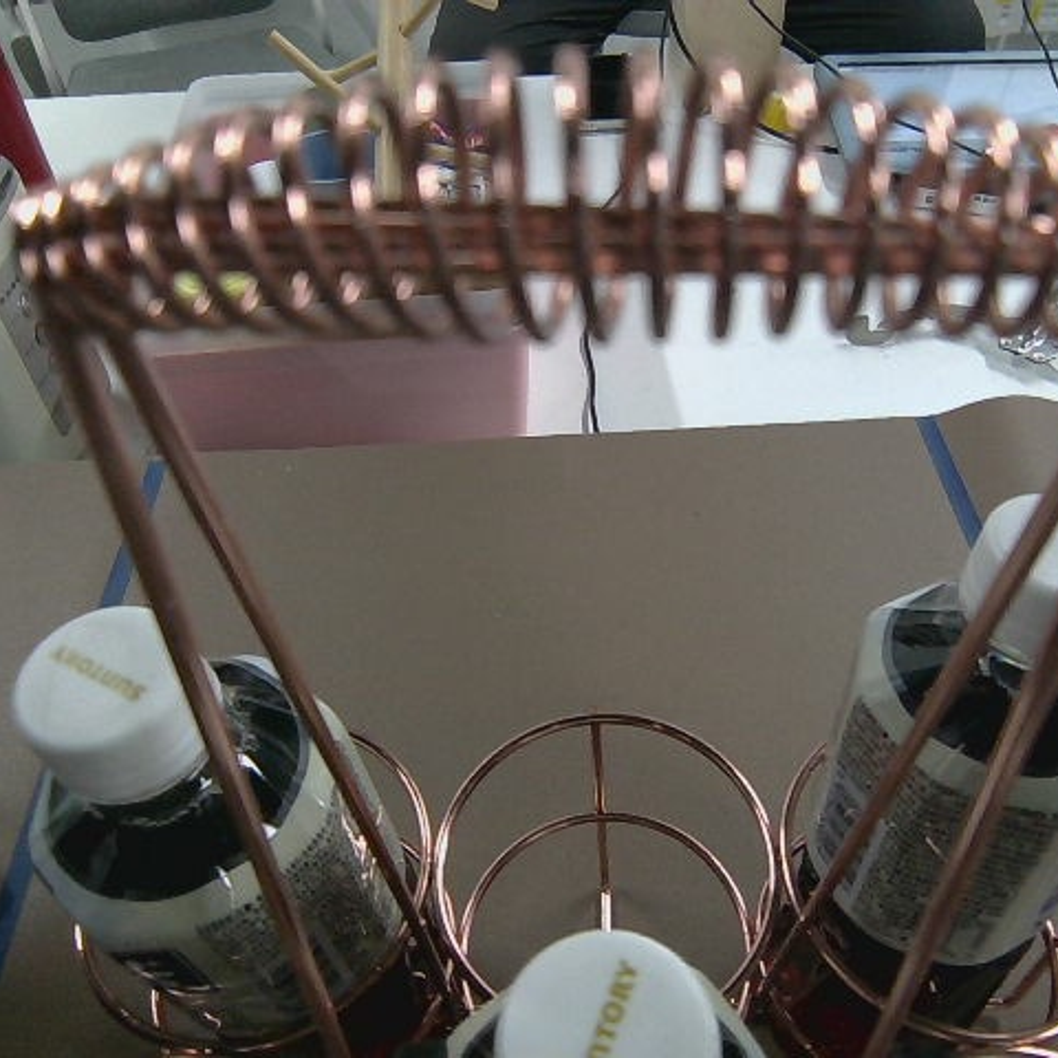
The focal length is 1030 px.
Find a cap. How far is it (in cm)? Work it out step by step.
Pixel: (100, 699)
Opposite edges: (67, 624), (135, 798)
Apparent size = √((135 - 67)² + (798 - 624)²) = 187 px
Real size ≈ 3.3 cm
Distance from the camera = focal length · real size / apparent size = 1030 · 3.3 / 187 = 18.2 cm
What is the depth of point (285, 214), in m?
0.075
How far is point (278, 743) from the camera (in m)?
0.200
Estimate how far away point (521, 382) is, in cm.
63.8
